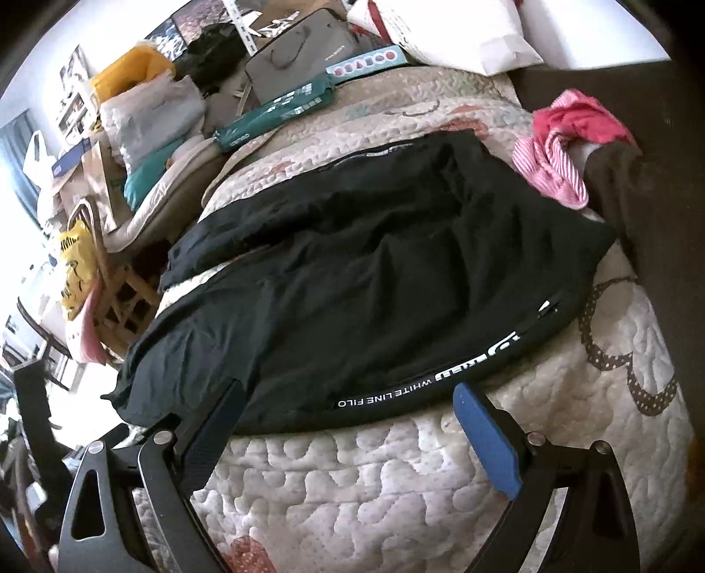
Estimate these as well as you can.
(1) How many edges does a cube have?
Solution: 12 edges
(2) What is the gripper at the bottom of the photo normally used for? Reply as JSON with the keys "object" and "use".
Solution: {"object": "gripper", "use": "grasping and holding objects"}
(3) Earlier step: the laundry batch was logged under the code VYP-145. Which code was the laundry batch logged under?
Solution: VYP-145
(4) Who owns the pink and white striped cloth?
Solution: The photo can't show who owns the striped cloth, so I can't tell.
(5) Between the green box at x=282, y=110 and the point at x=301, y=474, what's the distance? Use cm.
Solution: 67 cm
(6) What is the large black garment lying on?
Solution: The black garment is lying on a light-coloured quilted cover.
